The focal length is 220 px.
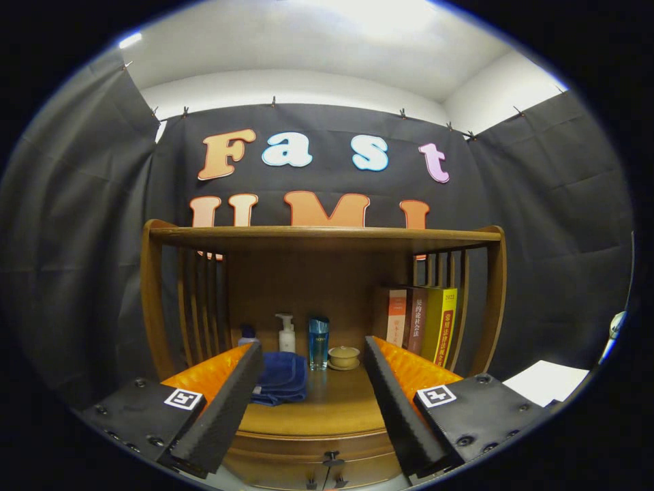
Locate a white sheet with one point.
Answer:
(549, 380)

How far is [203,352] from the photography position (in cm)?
38.0

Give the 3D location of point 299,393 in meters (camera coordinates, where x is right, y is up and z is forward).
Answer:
(-0.051, -0.356, 0.366)

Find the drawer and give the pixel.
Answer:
(310,447)

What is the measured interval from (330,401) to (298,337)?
26.0 centimetres

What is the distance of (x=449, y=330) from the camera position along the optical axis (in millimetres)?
414

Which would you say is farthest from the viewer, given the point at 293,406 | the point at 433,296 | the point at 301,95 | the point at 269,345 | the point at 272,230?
the point at 301,95

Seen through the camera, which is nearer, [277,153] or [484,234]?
[484,234]

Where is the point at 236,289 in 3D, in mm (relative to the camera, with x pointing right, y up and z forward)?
(-264, -146, 601)

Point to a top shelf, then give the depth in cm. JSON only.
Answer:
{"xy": [324, 235], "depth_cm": 29.1}

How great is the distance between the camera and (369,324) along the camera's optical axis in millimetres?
643

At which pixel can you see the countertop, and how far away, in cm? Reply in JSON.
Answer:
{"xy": [331, 409], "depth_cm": 34.5}

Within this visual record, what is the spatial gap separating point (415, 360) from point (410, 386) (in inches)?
1.17

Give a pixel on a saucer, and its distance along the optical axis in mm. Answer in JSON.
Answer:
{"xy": [344, 369], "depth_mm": 529}

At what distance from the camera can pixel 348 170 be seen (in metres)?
0.960

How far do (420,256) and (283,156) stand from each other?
2.489ft

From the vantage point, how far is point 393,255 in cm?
68.5

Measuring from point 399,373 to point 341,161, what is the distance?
3.339 feet

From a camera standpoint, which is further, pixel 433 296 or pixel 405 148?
pixel 405 148

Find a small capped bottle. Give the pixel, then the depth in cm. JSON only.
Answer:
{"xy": [247, 335], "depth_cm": 54.9}

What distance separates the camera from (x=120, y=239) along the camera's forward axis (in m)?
0.677

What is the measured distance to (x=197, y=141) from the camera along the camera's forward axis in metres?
0.909

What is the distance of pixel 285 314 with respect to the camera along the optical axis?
0.592 meters
